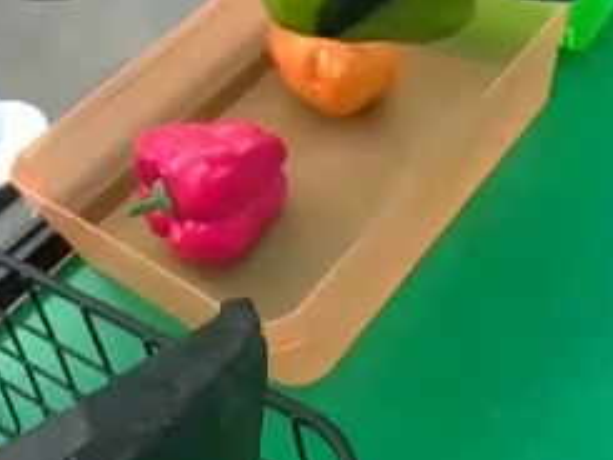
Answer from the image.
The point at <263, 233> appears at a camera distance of 44 centimeters.
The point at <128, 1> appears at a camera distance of 222 centimeters.
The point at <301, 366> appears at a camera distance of 35 centimeters.
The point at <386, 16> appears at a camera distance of 35 centimeters.
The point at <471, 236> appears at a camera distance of 41 centimeters.
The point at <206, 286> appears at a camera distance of 42 centimeters.
